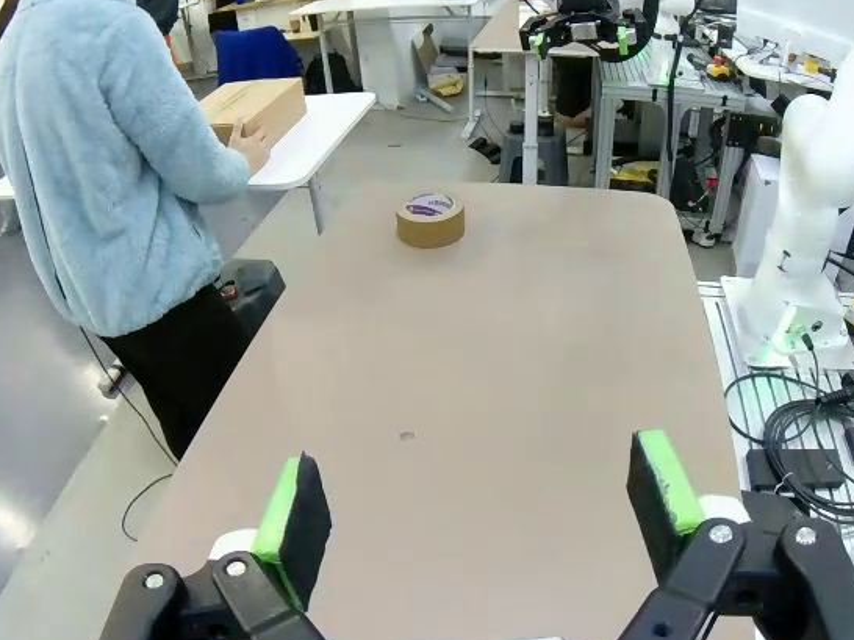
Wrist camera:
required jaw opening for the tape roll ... 4 in
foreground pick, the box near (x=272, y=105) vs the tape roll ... The tape roll
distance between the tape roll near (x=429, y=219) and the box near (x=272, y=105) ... 27 in
